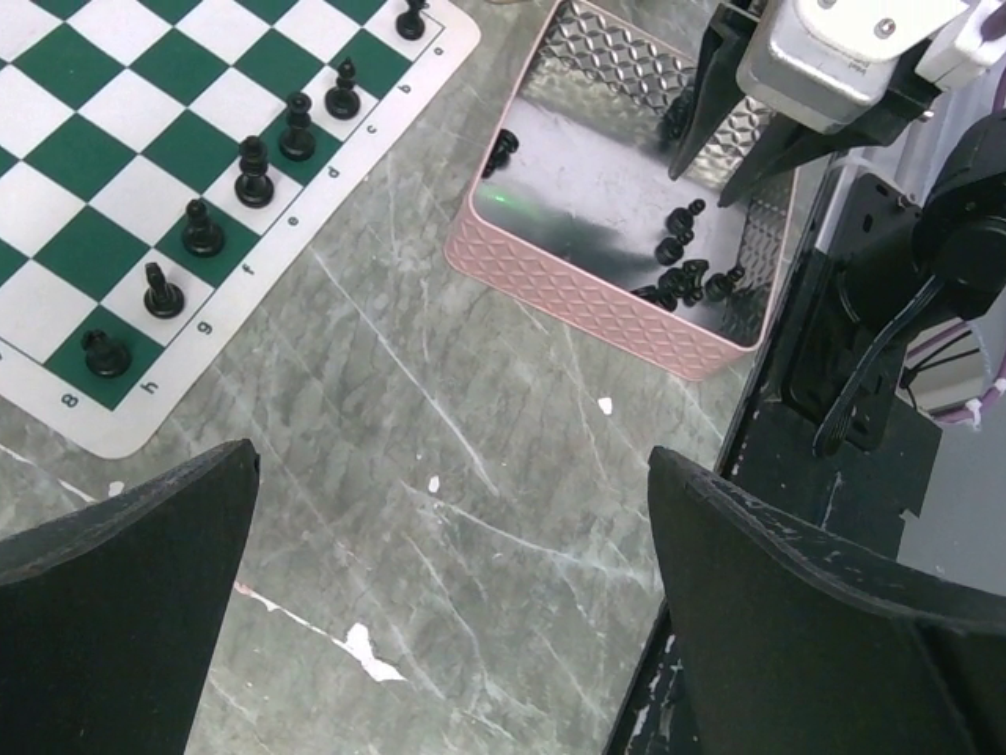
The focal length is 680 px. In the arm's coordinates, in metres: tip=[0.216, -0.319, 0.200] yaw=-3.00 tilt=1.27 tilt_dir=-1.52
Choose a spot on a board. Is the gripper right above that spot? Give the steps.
Board: at (27, 125)
Going straight down, the gripper lands at: (357, 556)
Gap right in the picture: about -0.176 m
Gap up in the picture: about 0.197 m
Picture right, in the arm's axes = (cos(yaw), sin(yaw)) = (cos(-3.00), sin(-3.00)) = (-0.990, -0.141)
Picture up, in the arm's axes = (-sin(yaw), cos(yaw)) = (0.141, -0.990)
Move = gap right * picture right + gap up * picture up = -0.176 * (-0.990, -0.141) + 0.197 * (0.141, -0.990) = (0.202, -0.170) m
Target = tip + move = (0.216, -0.319) + (0.202, -0.170) = (0.418, -0.489) m
Length of the move = sqrt(0.202^2 + (-0.170)^2) = 0.264 m
Lined up (within 0.02 m)? 0.264 >= 0.02, so no
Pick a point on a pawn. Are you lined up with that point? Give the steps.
Pawn: at (343, 98)
Going straight down, the gripper lands at: (357, 556)
Gap right in the picture: about -0.027 m
Gap up in the picture: about 0.244 m
Picture right, in the arm's axes = (cos(yaw), sin(yaw)) = (cos(-3.00), sin(-3.00)) = (-0.990, -0.141)
Picture up, in the arm's axes = (-sin(yaw), cos(yaw)) = (0.141, -0.990)
Move = gap right * picture right + gap up * picture up = -0.027 * (-0.990, -0.141) + 0.244 * (0.141, -0.990) = (0.061, -0.238) m
Target = tip + move = (0.216, -0.319) + (0.061, -0.238) = (0.277, -0.557) m
Length of the move = sqrt(0.061^2 + (-0.238)^2) = 0.246 m
Lined up (within 0.02 m)? 0.246 >= 0.02, so no
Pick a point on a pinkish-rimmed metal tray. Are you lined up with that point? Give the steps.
Pinkish-rimmed metal tray: at (560, 220)
Going straight down, the gripper lands at: (357, 556)
Gap right in the picture: about 0.103 m
Gap up in the picture: about 0.193 m
Picture right, in the arm's axes = (cos(yaw), sin(yaw)) = (cos(-3.00), sin(-3.00)) = (-0.990, -0.141)
Picture up, in the arm's axes = (-sin(yaw), cos(yaw)) = (0.141, -0.990)
Move = gap right * picture right + gap up * picture up = 0.103 * (-0.990, -0.141) + 0.193 * (0.141, -0.990) = (-0.075, -0.206) m
Target = tip + move = (0.216, -0.319) + (-0.075, -0.206) = (0.141, -0.525) m
Length of the move = sqrt((-0.075)^2 + (-0.206)^2) = 0.219 m
Lined up (within 0.02 m)? 0.219 >= 0.02, so no
